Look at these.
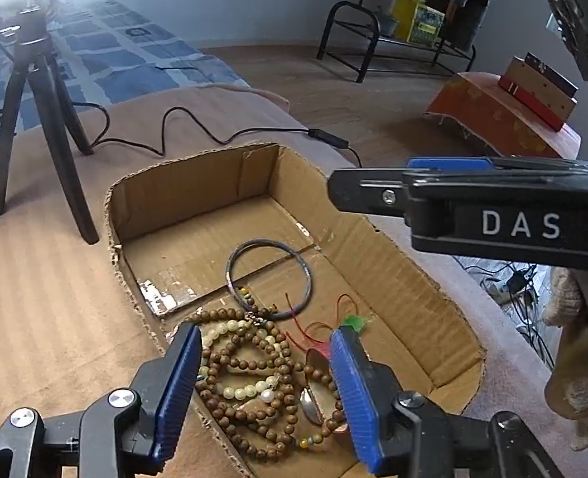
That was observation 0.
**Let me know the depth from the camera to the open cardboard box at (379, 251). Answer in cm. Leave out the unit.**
26.4

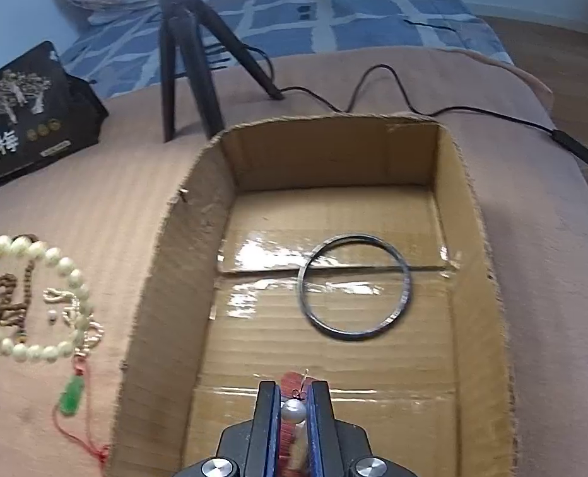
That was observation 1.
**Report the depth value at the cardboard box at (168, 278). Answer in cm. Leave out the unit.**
21.9

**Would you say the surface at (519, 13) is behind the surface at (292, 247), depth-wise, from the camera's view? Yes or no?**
yes

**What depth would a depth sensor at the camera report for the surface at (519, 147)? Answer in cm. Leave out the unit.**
31.5

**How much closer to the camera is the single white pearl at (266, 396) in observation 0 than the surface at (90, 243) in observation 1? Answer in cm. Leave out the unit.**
12.4

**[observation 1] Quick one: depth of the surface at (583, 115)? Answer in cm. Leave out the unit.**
82.8

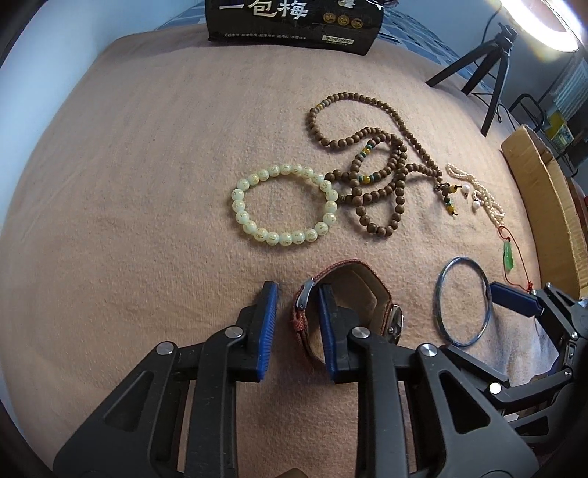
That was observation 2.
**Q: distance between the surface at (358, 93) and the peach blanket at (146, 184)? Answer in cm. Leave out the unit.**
21.6

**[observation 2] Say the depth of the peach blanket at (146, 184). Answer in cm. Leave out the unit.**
13.2

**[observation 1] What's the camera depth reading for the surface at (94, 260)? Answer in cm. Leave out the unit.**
31.3

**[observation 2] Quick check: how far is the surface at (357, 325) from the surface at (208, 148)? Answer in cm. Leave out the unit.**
14.7

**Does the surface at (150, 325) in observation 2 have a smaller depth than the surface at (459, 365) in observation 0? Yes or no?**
yes

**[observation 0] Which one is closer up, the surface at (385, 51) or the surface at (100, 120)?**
surface at (100, 120)

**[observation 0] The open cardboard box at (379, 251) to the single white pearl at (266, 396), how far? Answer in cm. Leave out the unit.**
13.8

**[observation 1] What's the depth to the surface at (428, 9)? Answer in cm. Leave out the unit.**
57.2

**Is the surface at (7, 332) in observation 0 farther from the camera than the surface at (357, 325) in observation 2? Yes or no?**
yes

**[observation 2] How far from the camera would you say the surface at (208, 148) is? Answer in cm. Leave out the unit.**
14.8

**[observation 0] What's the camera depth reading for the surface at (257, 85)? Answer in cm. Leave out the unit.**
131.7

